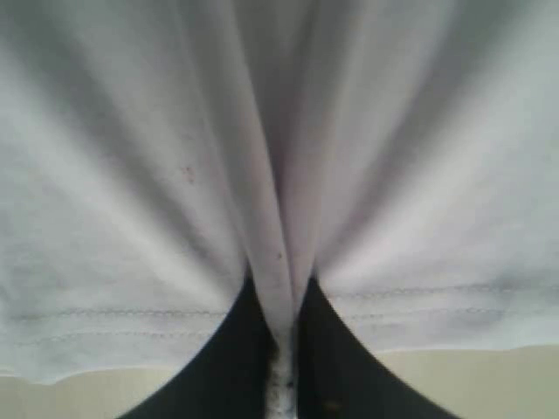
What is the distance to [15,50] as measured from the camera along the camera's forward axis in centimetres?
9.0

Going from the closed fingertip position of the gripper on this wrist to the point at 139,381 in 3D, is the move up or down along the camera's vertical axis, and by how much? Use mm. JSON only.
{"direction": "down", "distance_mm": 24}

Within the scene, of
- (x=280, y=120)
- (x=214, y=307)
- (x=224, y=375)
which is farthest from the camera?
(x=214, y=307)

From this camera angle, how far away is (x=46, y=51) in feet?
0.300

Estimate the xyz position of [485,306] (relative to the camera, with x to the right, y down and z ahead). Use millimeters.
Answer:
(60, 33, 127)

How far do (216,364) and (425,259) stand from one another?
6.9 cm

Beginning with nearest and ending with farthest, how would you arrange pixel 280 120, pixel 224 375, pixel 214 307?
pixel 224 375 → pixel 280 120 → pixel 214 307

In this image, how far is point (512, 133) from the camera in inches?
4.09

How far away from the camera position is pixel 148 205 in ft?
0.359

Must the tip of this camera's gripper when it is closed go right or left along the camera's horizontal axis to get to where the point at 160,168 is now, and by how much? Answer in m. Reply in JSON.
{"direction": "left", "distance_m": 0.030}

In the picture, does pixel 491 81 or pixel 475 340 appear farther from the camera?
pixel 475 340

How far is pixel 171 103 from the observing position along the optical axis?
0.321 feet

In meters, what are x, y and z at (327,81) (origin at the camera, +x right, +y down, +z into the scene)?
(0.011, -0.025, 0.095)

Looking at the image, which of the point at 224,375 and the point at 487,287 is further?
the point at 487,287

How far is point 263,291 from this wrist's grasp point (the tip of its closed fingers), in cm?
1.7

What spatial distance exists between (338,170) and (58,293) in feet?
0.283

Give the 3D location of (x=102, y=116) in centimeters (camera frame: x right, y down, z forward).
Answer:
(-4.0, -1.8, 9.9)

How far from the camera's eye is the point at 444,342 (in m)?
0.127

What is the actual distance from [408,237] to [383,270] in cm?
1.2

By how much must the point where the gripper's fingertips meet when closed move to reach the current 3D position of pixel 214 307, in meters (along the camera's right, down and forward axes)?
(-0.020, -0.001, 0.005)

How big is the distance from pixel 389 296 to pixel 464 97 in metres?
0.060

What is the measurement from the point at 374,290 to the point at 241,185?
2.06 inches

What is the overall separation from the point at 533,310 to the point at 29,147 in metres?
0.141

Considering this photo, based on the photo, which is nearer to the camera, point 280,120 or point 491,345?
point 280,120

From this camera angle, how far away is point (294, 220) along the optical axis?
0.358 ft

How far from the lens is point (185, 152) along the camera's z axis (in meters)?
0.103

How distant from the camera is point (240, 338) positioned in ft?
0.279
